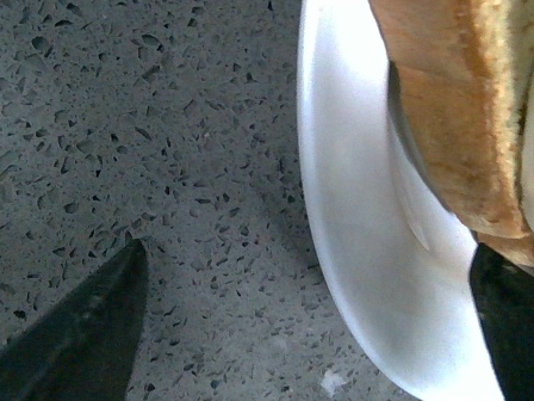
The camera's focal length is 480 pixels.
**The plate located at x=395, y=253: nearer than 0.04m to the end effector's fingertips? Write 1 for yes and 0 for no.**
1

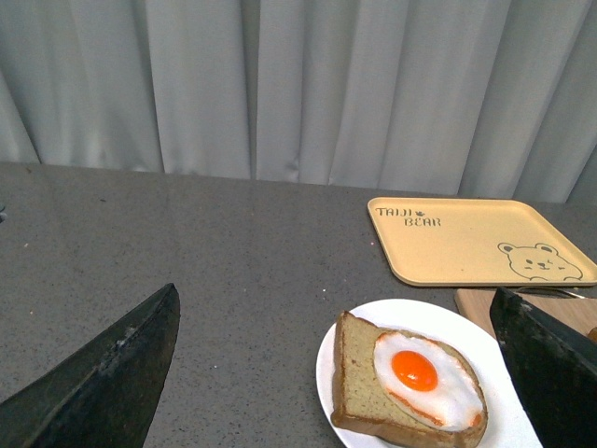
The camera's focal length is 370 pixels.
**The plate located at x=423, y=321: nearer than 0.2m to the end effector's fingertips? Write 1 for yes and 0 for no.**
0

